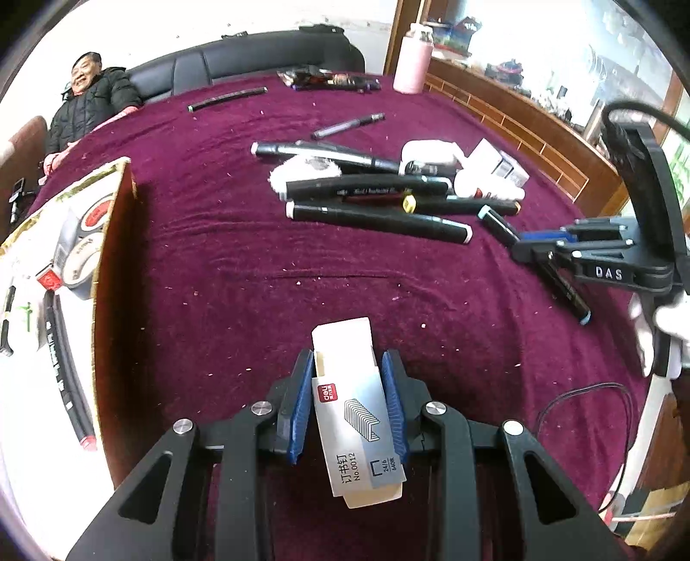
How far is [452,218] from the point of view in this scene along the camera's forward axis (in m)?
0.219

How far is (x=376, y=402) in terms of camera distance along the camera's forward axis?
101mm

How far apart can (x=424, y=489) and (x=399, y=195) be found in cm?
20.8

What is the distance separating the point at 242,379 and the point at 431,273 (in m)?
0.141

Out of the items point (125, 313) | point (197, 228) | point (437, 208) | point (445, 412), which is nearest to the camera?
point (445, 412)

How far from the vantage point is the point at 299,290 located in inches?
6.33

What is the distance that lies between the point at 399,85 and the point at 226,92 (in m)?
0.370

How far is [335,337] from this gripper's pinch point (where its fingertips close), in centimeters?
1.6

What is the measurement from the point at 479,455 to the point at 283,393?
69mm

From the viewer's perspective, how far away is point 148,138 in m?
0.264

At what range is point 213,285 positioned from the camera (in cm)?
15.5

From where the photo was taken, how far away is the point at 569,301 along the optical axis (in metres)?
0.187

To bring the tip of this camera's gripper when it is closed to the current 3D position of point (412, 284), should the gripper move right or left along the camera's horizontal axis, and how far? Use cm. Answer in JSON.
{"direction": "right", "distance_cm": 4.5}

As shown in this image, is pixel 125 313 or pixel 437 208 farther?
pixel 437 208

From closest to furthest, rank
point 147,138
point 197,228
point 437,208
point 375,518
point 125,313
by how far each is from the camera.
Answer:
point 375,518 < point 125,313 < point 197,228 < point 437,208 < point 147,138

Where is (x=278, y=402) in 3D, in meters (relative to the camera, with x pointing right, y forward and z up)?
(-0.023, 0.083, -0.037)

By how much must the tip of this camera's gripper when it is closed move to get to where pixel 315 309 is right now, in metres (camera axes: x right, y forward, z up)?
(-0.018, 0.025, 0.025)

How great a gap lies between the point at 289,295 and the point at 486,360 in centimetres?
13.2

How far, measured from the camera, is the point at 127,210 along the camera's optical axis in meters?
0.174

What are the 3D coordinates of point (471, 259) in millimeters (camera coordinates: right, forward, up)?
(100, 195, 27)

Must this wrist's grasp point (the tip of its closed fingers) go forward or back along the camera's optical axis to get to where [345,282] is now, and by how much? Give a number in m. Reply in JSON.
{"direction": "forward", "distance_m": 0.038}

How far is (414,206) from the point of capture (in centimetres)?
20.1

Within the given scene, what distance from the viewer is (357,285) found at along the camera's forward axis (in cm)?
16.8

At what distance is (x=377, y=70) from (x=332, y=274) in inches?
70.76

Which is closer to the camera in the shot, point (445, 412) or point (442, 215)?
point (445, 412)

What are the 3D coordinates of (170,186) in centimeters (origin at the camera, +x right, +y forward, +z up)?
(-17.5, 20.4, 10.6)
